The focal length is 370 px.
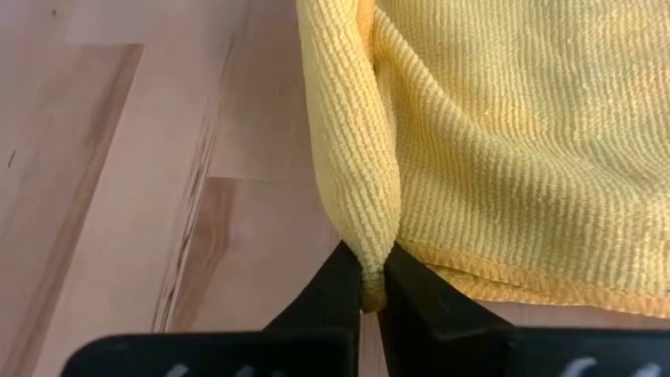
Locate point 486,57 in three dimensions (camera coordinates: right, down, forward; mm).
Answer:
(47, -41, 117)

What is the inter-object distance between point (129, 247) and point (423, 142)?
0.319 feet

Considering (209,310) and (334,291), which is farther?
(209,310)

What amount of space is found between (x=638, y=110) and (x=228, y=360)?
12.6cm

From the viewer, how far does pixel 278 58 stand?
12.9 centimetres

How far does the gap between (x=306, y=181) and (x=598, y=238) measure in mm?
79

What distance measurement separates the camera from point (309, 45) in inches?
4.19

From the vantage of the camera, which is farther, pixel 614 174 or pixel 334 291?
pixel 614 174

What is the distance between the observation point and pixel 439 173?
10.7 centimetres

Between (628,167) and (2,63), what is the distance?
0.22 metres

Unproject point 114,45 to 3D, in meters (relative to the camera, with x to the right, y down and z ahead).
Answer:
(-0.085, -0.055, 0.141)

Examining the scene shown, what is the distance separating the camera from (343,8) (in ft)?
0.36

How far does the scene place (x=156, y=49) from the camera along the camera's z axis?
5.41 inches

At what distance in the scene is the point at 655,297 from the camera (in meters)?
0.09

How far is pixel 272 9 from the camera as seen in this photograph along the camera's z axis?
5.32 inches

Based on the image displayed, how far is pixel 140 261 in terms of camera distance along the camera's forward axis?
0.11m

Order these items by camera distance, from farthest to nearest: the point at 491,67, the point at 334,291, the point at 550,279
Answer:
the point at 491,67
the point at 550,279
the point at 334,291

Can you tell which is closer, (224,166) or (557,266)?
(557,266)

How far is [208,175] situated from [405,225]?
0.210 ft

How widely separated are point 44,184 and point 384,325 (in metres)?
0.13

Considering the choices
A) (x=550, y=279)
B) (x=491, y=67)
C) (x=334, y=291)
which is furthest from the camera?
(x=491, y=67)

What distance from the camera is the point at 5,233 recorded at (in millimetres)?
124

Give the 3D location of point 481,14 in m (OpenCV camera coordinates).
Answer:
(0.049, -0.058, 0.123)
